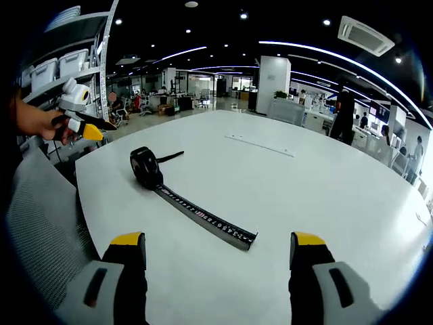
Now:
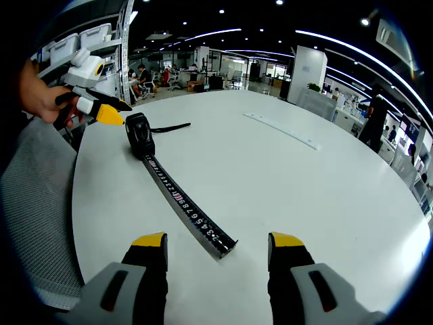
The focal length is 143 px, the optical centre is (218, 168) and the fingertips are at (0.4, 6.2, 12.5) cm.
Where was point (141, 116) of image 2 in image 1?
[147, 150]
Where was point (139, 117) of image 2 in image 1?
[146, 151]
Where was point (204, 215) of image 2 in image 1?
[226, 223]
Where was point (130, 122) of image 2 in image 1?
[138, 157]
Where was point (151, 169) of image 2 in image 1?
[167, 196]
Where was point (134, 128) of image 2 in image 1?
[144, 162]
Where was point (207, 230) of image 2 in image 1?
[232, 232]
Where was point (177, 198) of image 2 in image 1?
[200, 215]
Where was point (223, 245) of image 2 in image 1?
[247, 239]
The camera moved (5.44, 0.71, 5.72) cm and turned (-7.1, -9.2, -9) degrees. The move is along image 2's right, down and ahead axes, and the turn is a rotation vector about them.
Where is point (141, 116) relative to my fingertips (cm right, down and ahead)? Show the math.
Same point in image 1: (147, 150)
Lens distortion: too large to triangulate
Depth ≈ 24.3 cm
Right of the camera ≈ -15.4 cm
Down from the camera ≈ -10.4 cm
Offset = (right, down, depth) − fingertips = (-15.4, -10.4, 24.3) − (0.4, 6.2, 12.5) = (-15.8, -16.6, 11.8) cm
Between the fingers? no
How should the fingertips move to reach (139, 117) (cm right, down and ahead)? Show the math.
Same point in image 1: (146, 151)
Lens distortion: too large to triangulate
Depth ≈ 23.9 cm
Right of the camera ≈ -15.6 cm
Down from the camera ≈ -10.0 cm
Offset = (right, down, depth) − fingertips = (-15.6, -10.0, 23.9) − (0.4, 6.2, 12.5) = (-16.0, -16.2, 11.4) cm
Between the fingers? no
